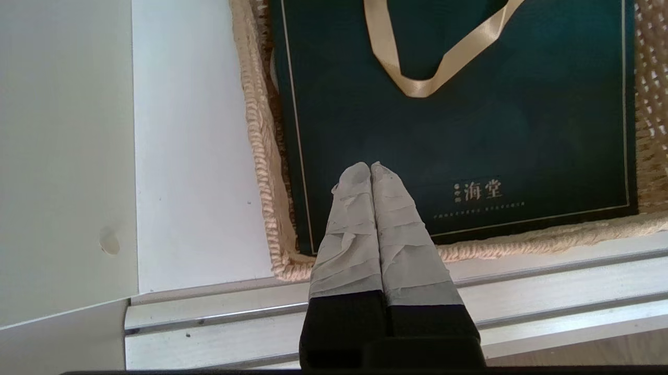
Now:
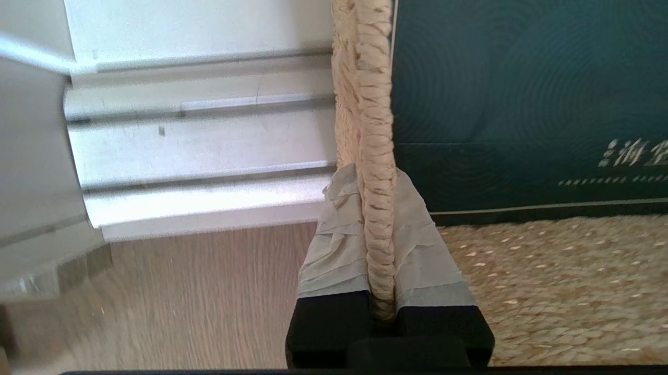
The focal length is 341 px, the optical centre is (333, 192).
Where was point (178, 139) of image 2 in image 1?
[198, 339]
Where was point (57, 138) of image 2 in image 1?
[117, 344]
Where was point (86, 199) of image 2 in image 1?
out of view
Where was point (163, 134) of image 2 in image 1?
[188, 336]
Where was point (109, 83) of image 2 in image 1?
[156, 302]
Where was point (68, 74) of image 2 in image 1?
[129, 299]
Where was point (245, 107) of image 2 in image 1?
[244, 314]
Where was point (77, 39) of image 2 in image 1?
[140, 277]
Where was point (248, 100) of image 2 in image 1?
[247, 310]
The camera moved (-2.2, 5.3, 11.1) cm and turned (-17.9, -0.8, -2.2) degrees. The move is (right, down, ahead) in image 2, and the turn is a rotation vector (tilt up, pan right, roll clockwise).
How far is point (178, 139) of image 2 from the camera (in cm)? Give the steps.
Match in image 1: (198, 339)
Lens distortion: small
Without the rotation = (198, 339) rotated by (17.9, 0.8, 2.2) degrees = (210, 219)
Shift in y = 219 − 139 = 80 px
Pixels from centre = 219 − 192 = 27 px
Depth = (focal length × move down − pixels from centre × move ahead) / shift = (341 × 5.3 − 27 × 11.1) / 80 = (1807.3 − 299.7) / 80 = 1507.6 / 80 = 18.8 cm
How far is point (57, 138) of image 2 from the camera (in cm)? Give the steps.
Match in image 1: (117, 344)
Lens distortion: small
Without the rotation = (117, 344) rotated by (17.9, 0.8, 2.2) degrees = (137, 221)
Shift in y = 221 − 138 = 83 px
Pixels from centre = 221 − 192 = 29 px
Depth = (focal length × move down − pixels from centre × move ahead) / shift = (341 × 5.3 − 29 × 11.1) / 83 = (1807.3 − 321.9) / 83 = 1485.4 / 83 = 17.9 cm
